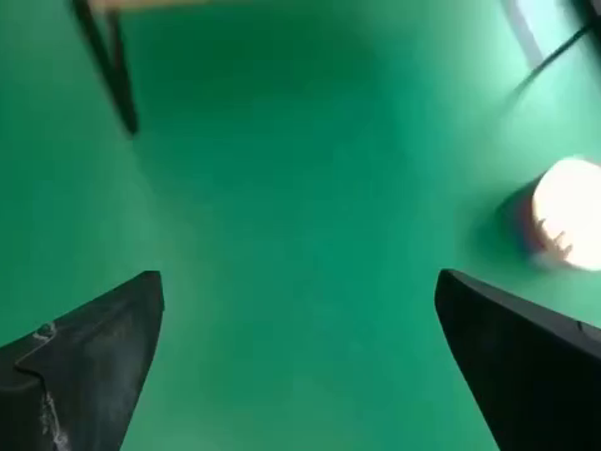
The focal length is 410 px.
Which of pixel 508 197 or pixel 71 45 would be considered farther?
pixel 508 197

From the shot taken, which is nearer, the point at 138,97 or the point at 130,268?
the point at 130,268

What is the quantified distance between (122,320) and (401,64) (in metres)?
0.382

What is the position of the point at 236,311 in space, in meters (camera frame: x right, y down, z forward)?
(-0.049, 0.065, 0.307)

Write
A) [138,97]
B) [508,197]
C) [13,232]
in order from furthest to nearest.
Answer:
[508,197], [138,97], [13,232]

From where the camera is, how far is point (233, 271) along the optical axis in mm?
314

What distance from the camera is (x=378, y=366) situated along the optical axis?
31.6 centimetres

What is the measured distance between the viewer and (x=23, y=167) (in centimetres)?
30.2

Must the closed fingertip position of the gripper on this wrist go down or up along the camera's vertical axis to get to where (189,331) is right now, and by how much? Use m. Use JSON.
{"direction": "down", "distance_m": 0.060}

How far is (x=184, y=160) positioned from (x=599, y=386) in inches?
12.16

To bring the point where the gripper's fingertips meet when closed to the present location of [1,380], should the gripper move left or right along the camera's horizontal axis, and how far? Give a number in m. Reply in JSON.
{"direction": "left", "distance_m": 0.043}

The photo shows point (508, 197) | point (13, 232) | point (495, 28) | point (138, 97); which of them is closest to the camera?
point (13, 232)

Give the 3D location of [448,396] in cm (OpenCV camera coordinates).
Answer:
(11.3, 13.1, 32.0)

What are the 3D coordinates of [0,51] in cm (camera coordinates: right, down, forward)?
(-25.3, -14.7, 32.2)

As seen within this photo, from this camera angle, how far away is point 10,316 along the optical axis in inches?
10.83

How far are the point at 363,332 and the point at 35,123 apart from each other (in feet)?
1.022

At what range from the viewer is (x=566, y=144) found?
405mm

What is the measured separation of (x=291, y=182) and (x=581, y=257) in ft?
0.761

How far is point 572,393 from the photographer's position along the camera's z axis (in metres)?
0.069

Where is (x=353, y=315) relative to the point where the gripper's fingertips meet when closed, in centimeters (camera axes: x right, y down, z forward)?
(3.8, 5.2, 21.3)

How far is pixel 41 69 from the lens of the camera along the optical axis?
1.066 feet

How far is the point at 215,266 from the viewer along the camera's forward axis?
31.3 centimetres

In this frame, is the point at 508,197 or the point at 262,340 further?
the point at 508,197

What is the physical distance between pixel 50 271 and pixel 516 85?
0.450m

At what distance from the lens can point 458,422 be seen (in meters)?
0.316

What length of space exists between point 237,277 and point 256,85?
17.0 cm

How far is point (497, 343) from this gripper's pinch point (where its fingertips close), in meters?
0.045
